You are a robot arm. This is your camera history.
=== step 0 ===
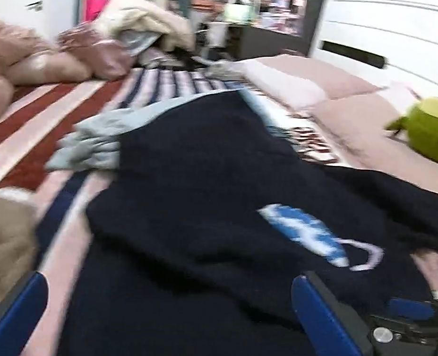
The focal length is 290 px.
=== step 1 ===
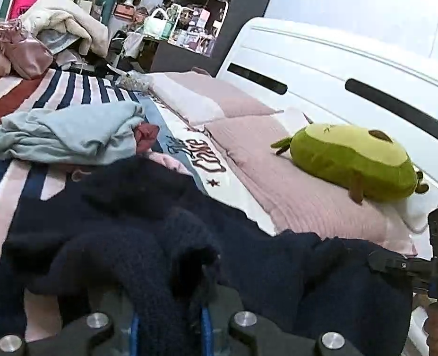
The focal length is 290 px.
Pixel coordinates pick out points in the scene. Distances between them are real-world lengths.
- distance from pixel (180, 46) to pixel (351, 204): 1382mm
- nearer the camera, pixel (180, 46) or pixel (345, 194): pixel (345, 194)
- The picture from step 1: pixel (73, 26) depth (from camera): 1504mm
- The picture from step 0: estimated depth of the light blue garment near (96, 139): 425mm
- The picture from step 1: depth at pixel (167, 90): 1255mm
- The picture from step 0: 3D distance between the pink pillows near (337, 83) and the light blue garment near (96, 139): 915mm
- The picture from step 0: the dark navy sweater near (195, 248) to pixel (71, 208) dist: 178mm
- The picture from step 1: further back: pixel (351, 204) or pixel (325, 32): pixel (325, 32)
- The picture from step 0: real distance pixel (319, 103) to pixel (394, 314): 764mm
